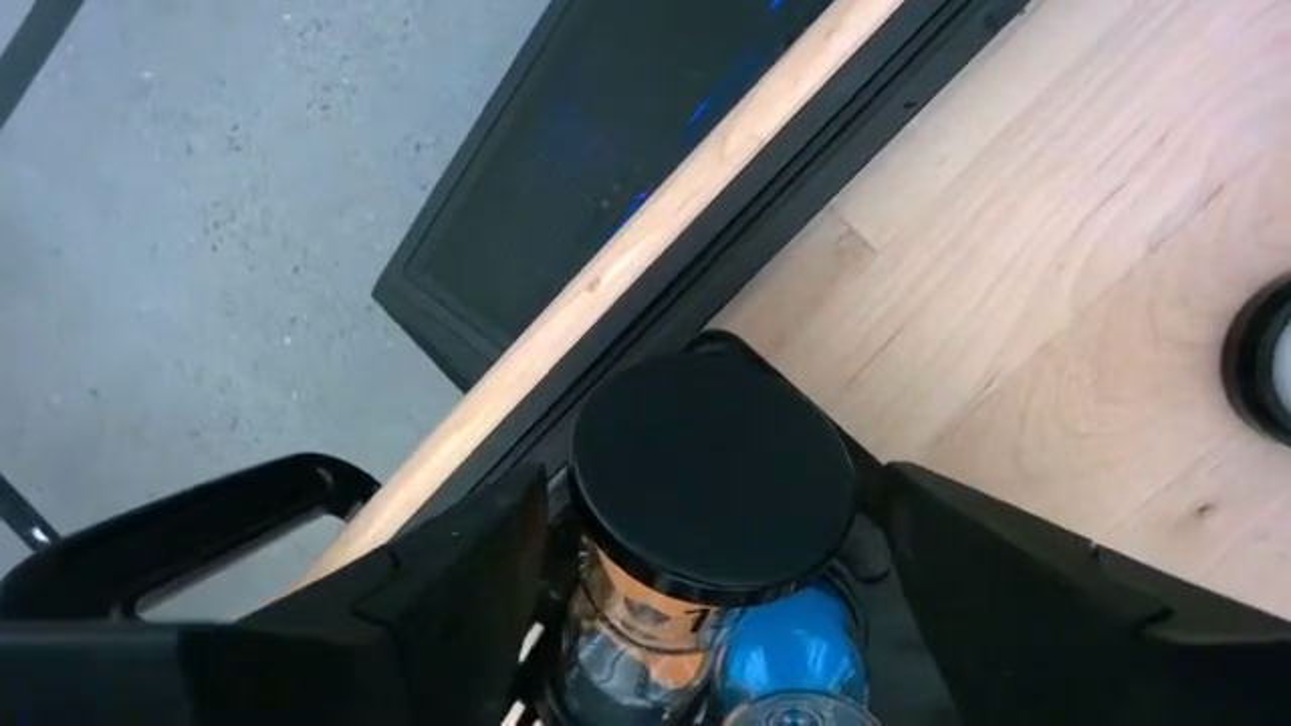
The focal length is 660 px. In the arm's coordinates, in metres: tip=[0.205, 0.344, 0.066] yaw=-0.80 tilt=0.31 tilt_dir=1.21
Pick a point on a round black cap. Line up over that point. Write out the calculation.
Round black cap: at (705, 474)
Spot straight below the gripper: (710, 484)
Error right in the image ≈ 0.000 m
Error up in the image ≈ 0.004 m
Image right, in the arm's axes = (cos(yaw), sin(yaw)) = (cos(-0.80), sin(-0.80)) = (0.697, -0.717)
Image up, in the arm's axes = (-sin(yaw), cos(yaw)) = (0.717, 0.697)
Move = error right * image right + error up * image up = 0.000 * (0.697, -0.717) + 0.004 * (0.717, 0.697) = (0.003, 0.003) m
Target = tip + move = (0.205, 0.344) + (0.003, 0.003) = (0.208, 0.347) m
Length of the move = sqrt(0.003^2 + 0.003^2) = 0.004 m
Lined up to begin with (within 0.02 m)? 0.004 < 0.02, so yes
